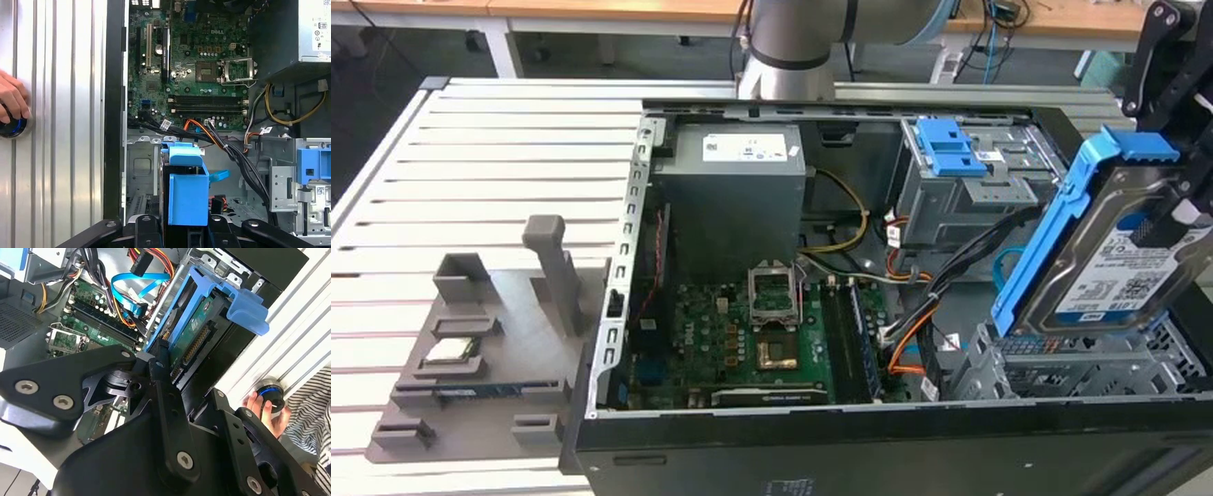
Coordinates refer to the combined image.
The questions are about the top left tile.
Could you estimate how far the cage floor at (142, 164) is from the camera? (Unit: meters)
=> 0.422 m
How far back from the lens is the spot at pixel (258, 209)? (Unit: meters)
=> 0.374 m
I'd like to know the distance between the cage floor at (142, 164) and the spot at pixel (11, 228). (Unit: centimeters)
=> 29.5 cm
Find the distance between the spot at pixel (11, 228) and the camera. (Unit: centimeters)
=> 41.1 cm
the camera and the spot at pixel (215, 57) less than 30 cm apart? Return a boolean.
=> false
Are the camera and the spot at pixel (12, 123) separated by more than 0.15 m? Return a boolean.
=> true
